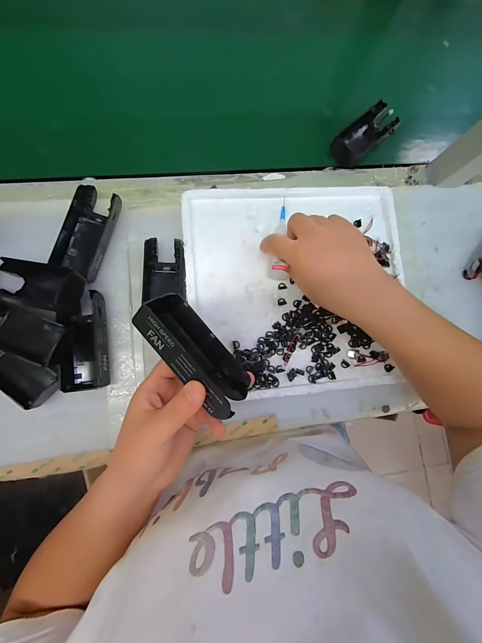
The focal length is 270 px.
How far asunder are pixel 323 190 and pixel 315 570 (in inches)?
14.54

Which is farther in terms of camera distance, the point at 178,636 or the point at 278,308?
the point at 278,308

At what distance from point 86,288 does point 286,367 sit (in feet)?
0.83

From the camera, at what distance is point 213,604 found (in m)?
0.16

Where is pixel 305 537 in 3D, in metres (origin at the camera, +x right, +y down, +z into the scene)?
(0.046, 0.153, 0.189)

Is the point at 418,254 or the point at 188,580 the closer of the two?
the point at 188,580

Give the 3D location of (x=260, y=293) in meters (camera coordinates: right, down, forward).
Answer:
(0.024, -0.035, 0.326)

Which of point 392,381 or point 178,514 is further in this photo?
point 392,381

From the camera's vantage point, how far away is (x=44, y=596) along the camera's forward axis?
9.20 inches

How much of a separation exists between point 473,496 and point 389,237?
282 mm

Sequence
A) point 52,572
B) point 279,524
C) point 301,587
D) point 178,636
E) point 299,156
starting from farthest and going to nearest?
point 299,156, point 52,572, point 279,524, point 301,587, point 178,636

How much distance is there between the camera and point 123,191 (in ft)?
1.10

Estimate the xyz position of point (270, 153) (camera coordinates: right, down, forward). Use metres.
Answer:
(0.064, -0.367, 0.582)

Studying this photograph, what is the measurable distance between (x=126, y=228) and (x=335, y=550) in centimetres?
37.3

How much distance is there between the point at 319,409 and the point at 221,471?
0.15 metres

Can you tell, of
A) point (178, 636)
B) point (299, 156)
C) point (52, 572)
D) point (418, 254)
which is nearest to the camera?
point (178, 636)

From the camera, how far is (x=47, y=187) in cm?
33.0

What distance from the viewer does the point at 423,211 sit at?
0.37m

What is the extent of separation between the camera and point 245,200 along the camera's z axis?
0.33 metres

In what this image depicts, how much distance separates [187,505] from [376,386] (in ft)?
0.81

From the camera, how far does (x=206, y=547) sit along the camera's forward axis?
0.18 metres

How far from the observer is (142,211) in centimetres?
33.7

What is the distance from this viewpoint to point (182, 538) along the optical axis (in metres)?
0.19
